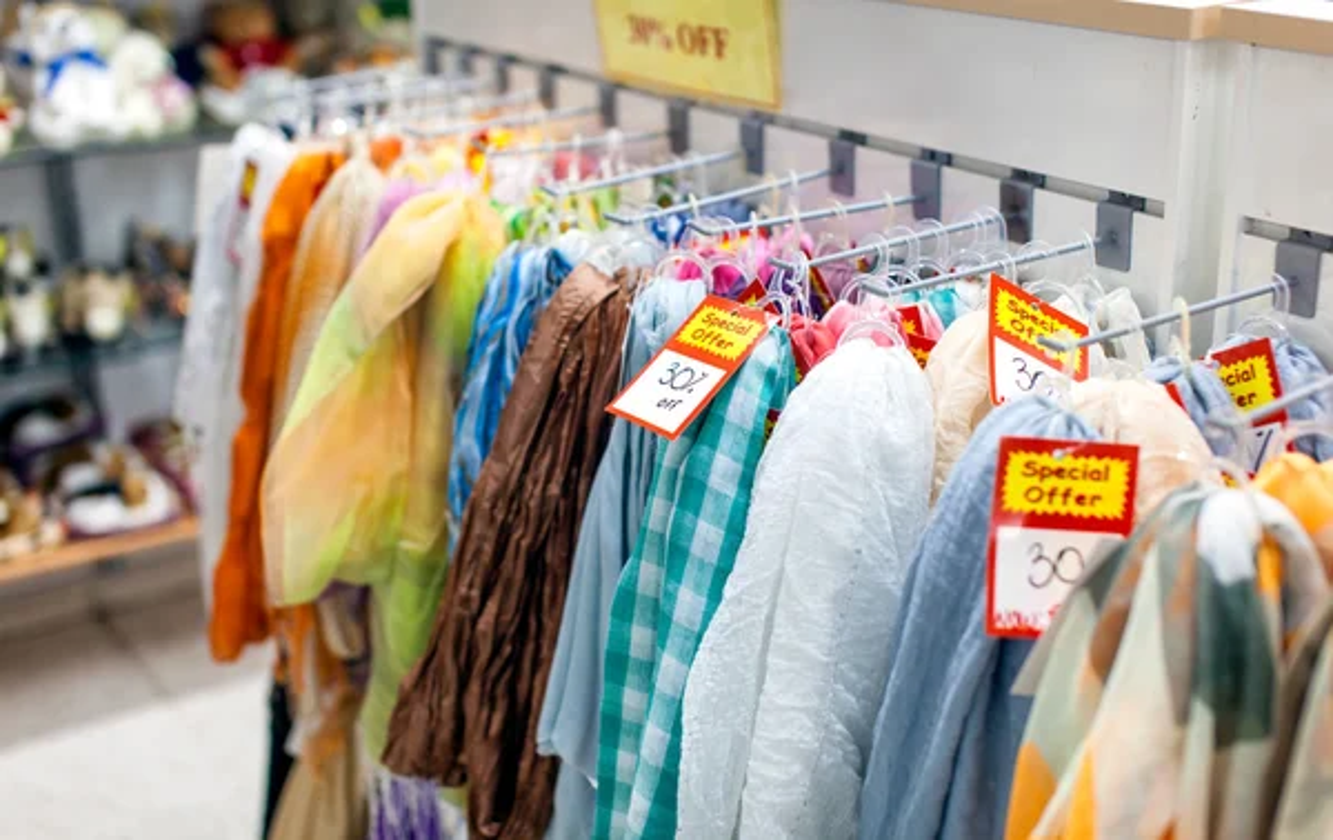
<question>What is the depth value of the blue fabric @ (496,358)? No need to be exact.</question>
<answer>2.0 m</answer>
<question>Along the viewing direction, how far away is the orange garment @ (258,405)? No need to be exact.</question>
<answer>2.3 m</answer>
<question>how about the spot at pixel (718,21), is it farther than 1.4 m from the camera
Reply YES or NO.</question>
<answer>YES</answer>
<question>Quick one: the spot at pixel (1245,716) nearer the lens than the spot at pixel (1174,192)? Reply YES or NO.</question>
<answer>YES</answer>
<question>In this picture, how far from the camera is the spot at pixel (414,247)? No need to be exact.</question>
<answer>2.0 m</answer>
